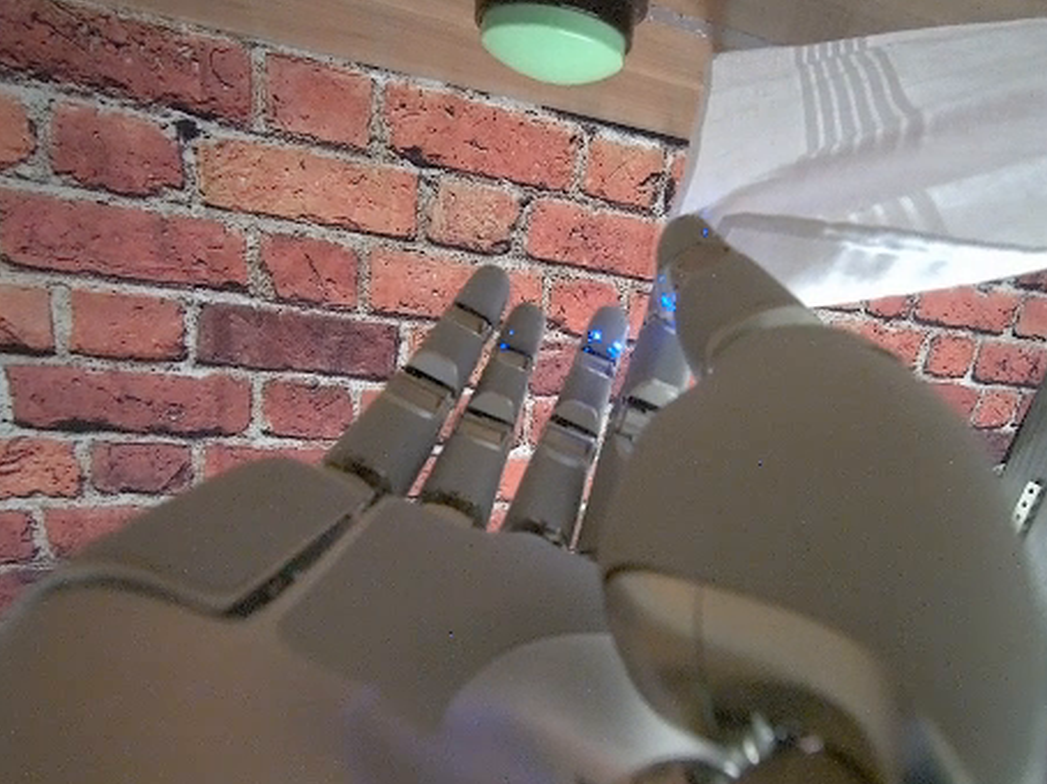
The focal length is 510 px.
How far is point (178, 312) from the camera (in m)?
0.477
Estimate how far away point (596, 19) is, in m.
0.224
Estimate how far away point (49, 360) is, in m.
0.460
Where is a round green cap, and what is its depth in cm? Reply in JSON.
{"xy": [554, 28], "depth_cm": 22.5}
